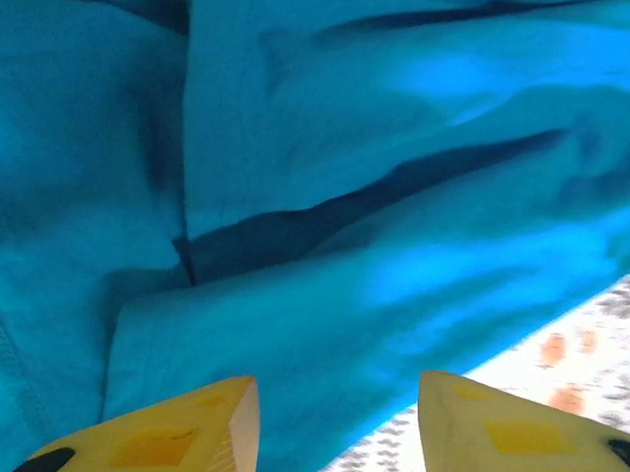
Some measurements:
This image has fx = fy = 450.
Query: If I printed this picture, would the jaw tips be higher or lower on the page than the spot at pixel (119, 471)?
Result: higher
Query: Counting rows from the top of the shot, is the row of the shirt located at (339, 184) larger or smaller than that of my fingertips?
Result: smaller
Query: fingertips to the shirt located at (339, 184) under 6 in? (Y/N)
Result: Y
